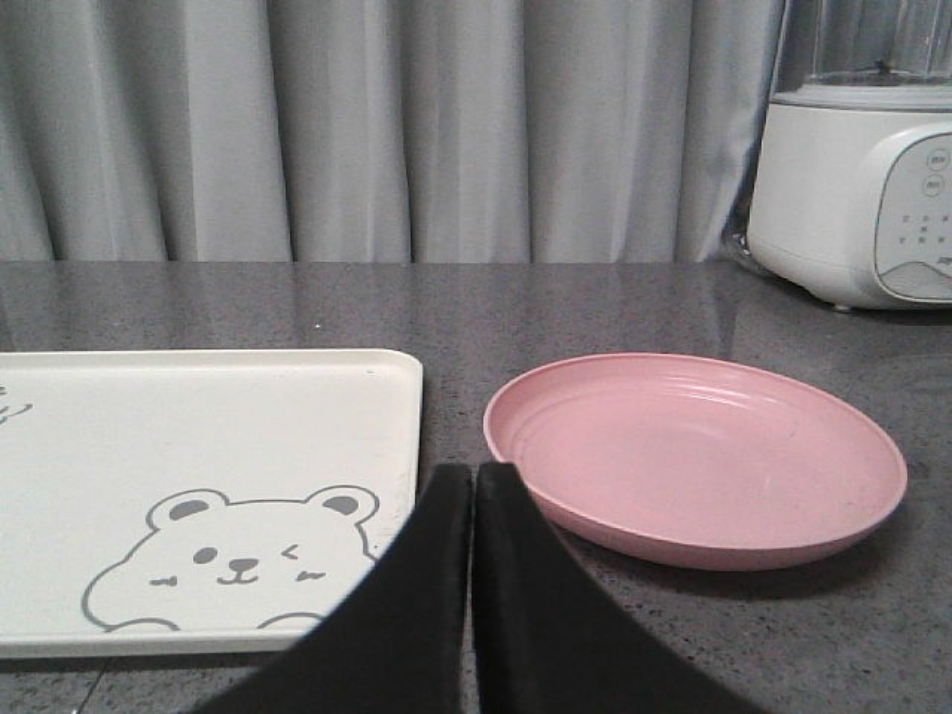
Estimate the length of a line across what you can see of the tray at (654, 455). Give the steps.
True size ~ 18.7 cm
Endpoints: (486, 427), (902, 497)
Apparent size = sqrt((902 - 486)**2 + (497 - 427)**2) = 422 px
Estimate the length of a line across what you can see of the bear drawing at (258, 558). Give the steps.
True size ~ 10.5 cm
Endpoints: (116, 562), (371, 555)
Apparent size = sqrt((371 - 116)**2 + (562 - 555)**2) = 255 px
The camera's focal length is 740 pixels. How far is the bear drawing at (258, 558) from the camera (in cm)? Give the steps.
Depth = focal length * true size / apparent size = 740 * 10.5 / 255 = 30.5 cm
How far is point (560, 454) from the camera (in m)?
0.388
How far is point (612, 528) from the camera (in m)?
0.292
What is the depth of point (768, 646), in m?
0.272
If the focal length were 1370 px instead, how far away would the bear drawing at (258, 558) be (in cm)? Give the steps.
Depth = focal length * true size / apparent size = 1370 * 10.5 / 255 = 56.4 cm
